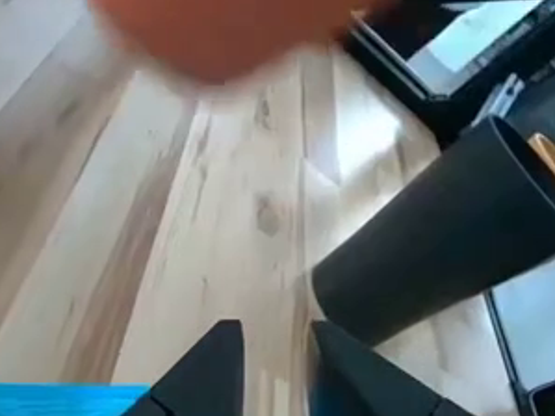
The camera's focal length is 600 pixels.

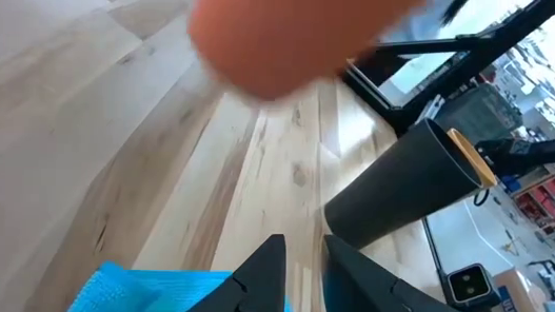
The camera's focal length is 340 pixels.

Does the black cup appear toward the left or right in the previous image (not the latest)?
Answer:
right
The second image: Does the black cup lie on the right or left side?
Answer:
right
